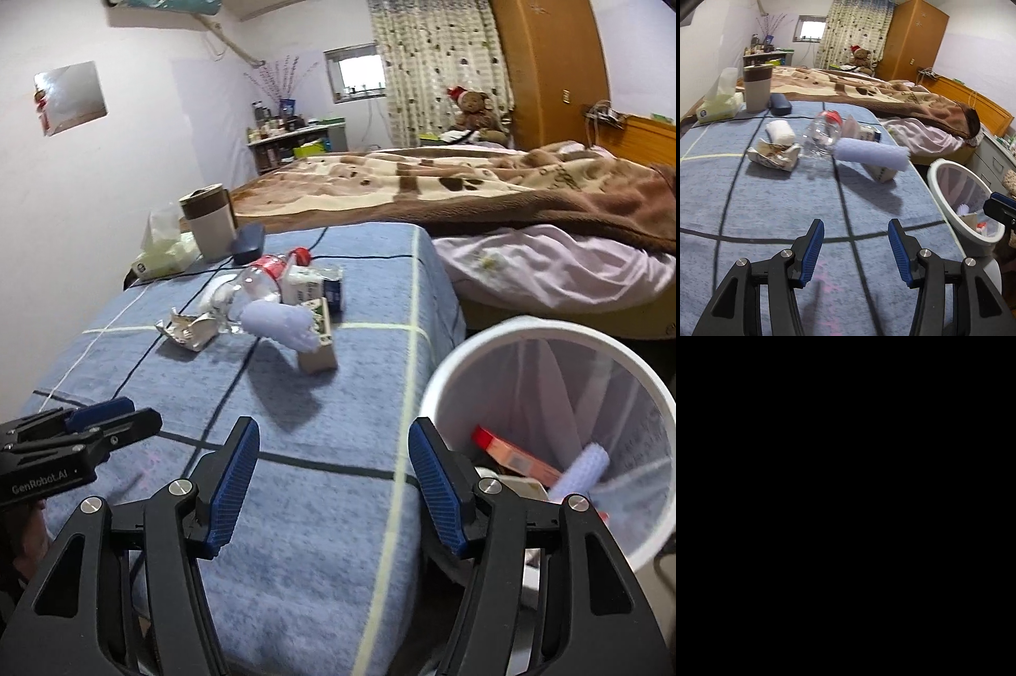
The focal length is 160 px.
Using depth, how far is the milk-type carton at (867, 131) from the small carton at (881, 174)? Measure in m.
0.087 meters.
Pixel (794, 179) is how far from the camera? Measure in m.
0.224 meters.
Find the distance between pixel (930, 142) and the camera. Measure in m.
0.694 meters.
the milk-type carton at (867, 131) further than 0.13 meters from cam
Yes.
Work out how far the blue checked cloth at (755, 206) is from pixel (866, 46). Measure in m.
2.912 meters.
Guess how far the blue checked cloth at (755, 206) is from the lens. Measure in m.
0.175 meters.
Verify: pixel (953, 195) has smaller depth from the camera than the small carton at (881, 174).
No.
